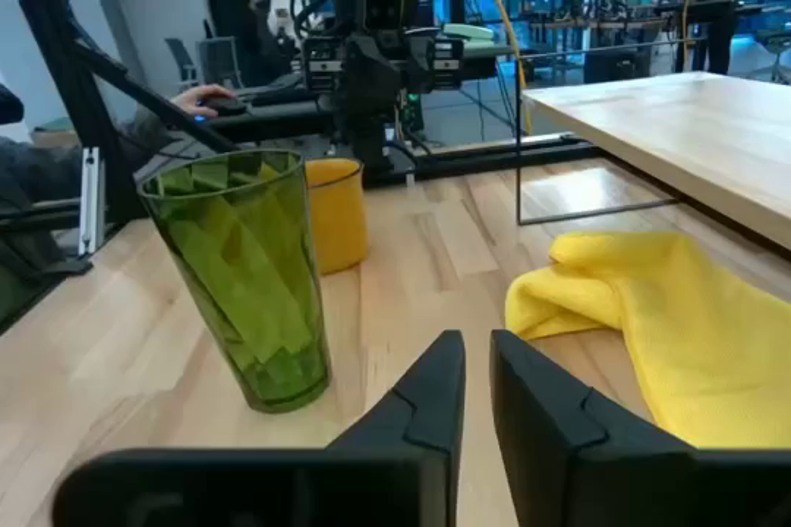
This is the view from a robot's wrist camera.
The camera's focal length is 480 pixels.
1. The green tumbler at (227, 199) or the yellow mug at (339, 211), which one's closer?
The green tumbler, it seems.
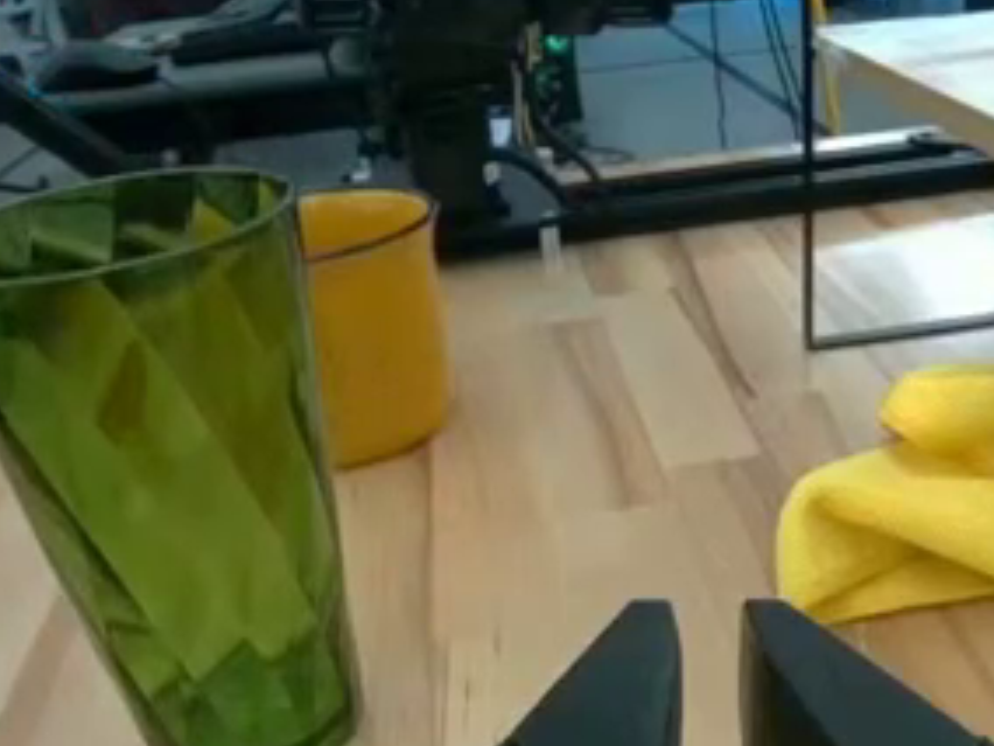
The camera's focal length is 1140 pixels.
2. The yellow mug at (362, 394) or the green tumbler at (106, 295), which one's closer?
The green tumbler, it seems.
